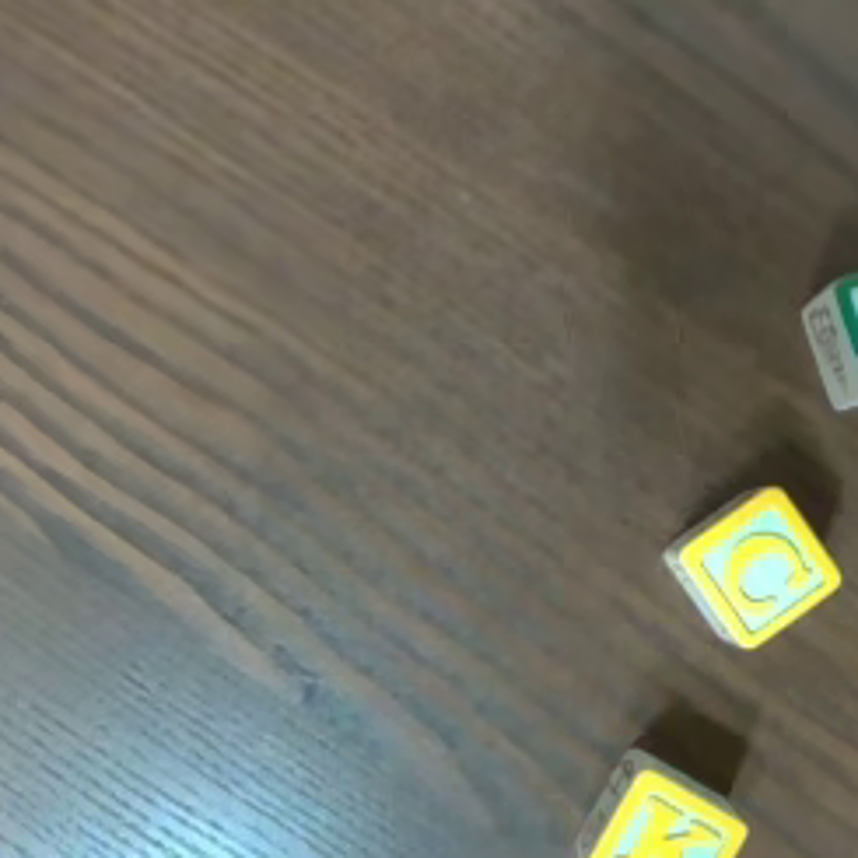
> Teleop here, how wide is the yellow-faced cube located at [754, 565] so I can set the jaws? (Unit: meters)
0.032
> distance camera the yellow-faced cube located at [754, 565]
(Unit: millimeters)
275
